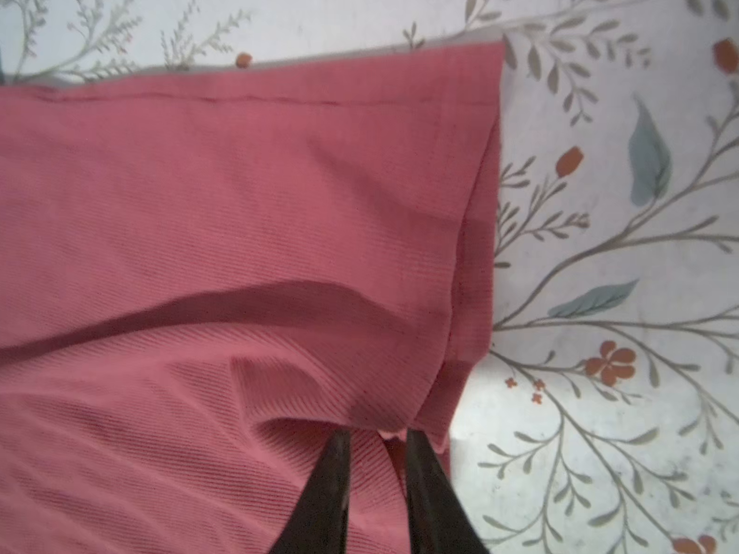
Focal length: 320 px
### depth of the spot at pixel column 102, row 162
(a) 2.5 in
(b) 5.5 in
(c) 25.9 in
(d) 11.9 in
b

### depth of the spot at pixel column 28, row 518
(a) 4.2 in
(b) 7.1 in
b

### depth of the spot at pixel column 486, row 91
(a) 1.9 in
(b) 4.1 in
b

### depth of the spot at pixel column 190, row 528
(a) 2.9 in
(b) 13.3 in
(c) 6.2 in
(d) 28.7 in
c

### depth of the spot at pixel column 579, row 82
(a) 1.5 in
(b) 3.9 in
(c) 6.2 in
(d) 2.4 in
b

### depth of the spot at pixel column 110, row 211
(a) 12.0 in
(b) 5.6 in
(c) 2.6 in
b

